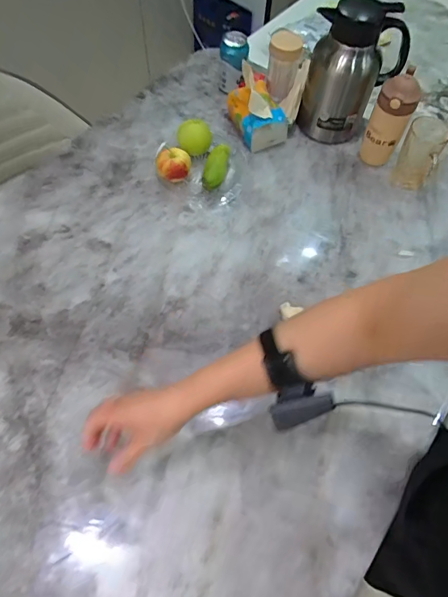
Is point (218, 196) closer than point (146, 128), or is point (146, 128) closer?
point (218, 196)

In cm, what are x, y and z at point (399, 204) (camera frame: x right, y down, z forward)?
(37.8, -20.2, 89.3)

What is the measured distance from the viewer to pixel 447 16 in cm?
138.5

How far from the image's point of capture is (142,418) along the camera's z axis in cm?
48.0

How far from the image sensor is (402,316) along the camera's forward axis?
396 mm

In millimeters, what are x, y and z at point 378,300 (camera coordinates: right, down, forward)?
(149, 2, 401)

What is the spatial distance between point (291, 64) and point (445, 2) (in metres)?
0.876

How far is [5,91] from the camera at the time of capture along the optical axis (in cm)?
92.0

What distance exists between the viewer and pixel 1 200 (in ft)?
2.738

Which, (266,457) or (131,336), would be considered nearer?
(266,457)

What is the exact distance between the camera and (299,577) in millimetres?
550

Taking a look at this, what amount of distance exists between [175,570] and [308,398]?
1.015ft

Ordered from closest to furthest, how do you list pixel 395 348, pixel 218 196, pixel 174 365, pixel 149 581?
pixel 395 348 < pixel 149 581 < pixel 174 365 < pixel 218 196

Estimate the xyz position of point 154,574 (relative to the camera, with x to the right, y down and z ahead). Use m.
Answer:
(-0.091, 0.361, 0.545)

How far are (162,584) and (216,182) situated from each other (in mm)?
690

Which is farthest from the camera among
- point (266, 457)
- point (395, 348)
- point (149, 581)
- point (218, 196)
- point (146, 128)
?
point (146, 128)

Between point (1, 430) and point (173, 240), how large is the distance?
0.429 m

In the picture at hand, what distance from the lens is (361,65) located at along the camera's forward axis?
846mm

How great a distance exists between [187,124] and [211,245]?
0.284m

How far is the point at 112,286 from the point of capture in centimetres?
74.8

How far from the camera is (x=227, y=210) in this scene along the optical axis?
0.842 meters

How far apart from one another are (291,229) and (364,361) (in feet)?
1.493
